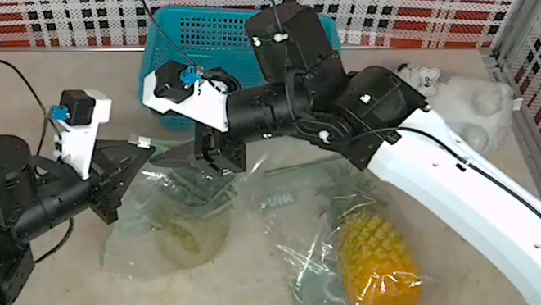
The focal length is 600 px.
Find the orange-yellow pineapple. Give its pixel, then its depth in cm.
(382, 266), 82.6 cm
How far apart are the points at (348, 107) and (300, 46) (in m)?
0.07
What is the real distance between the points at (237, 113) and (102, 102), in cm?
14.9
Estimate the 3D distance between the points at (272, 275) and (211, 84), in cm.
46.1
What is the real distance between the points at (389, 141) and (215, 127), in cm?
17.7
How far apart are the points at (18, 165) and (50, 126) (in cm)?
6.8
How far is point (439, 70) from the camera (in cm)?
105.4
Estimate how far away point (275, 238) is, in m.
0.93
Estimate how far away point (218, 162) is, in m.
0.63
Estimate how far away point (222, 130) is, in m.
0.61
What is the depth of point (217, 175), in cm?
64.1
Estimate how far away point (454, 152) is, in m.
0.49
